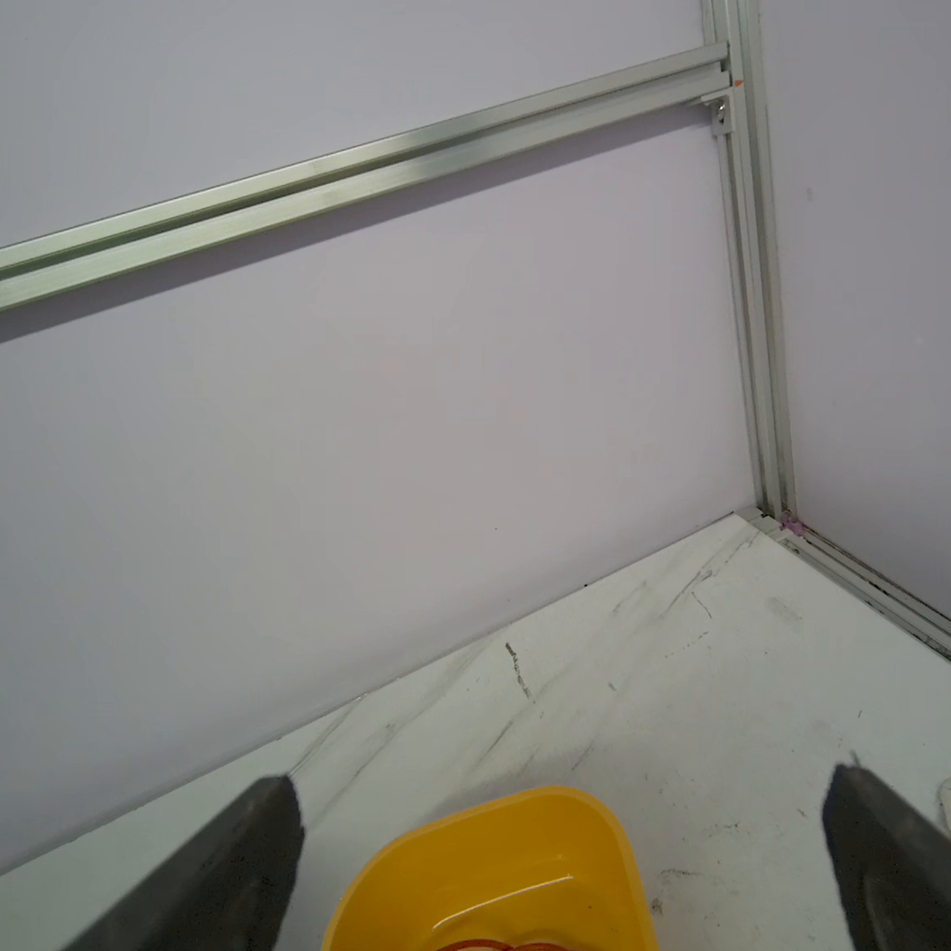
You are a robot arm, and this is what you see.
(1) Fingertips: closer than 59 centimeters to the yellow bin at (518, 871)? Answer yes or no.
Solution: yes
